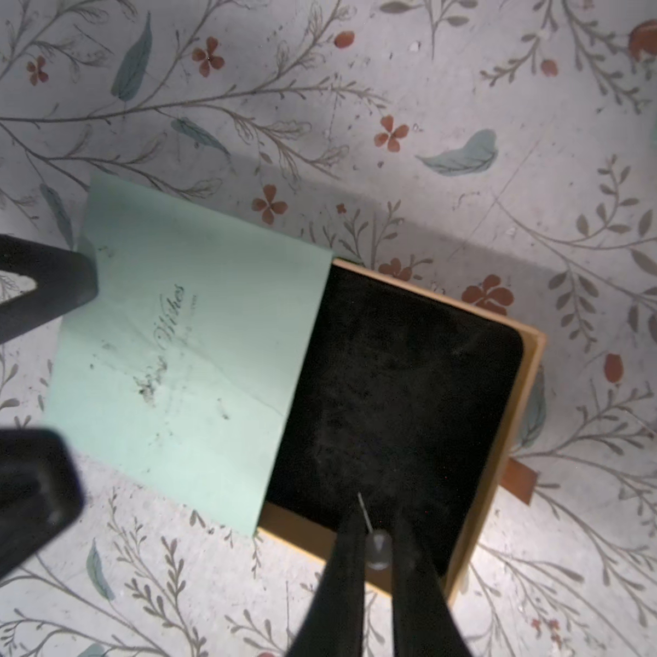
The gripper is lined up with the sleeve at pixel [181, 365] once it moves 2.6 in to the left and 0.9 in up.
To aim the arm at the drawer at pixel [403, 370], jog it 0.2 in to the right and 0.8 in up.
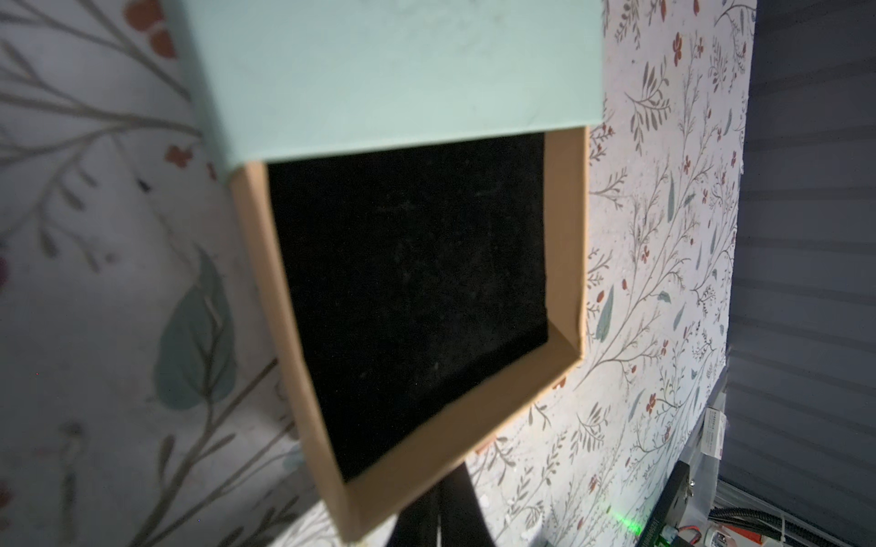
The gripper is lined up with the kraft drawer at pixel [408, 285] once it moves 0.3 in to the left and 1.9 in up.
